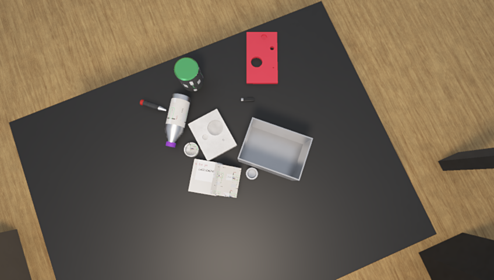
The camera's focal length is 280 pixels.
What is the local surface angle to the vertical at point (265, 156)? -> 90 degrees
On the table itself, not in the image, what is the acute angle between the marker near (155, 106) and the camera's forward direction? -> 72 degrees
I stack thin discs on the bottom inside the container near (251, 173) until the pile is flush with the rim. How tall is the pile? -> 23 mm
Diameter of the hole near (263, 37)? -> 21 mm
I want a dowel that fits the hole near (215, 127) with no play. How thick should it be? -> 52 mm
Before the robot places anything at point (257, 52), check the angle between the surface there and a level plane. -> 0 degrees
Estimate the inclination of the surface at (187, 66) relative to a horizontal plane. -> 0 degrees
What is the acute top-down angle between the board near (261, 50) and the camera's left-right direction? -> 90 degrees
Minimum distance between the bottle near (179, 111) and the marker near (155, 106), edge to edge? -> 13 mm
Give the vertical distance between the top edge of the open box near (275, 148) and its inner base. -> 120 mm
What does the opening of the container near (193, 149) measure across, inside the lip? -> 39 mm
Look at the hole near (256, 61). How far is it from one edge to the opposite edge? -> 39 mm
